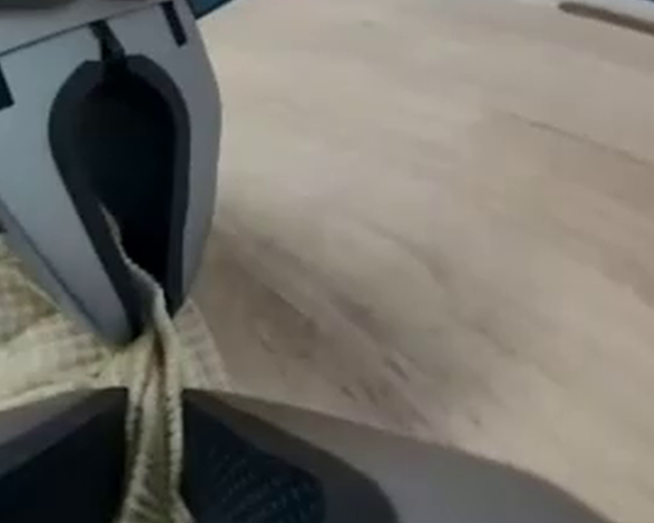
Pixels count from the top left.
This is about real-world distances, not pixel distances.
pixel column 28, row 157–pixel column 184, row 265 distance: 70 mm
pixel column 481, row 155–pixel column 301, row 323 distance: 126 mm
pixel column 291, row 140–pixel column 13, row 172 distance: 166 mm
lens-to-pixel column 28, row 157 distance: 74 mm
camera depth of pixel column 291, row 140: 217 mm
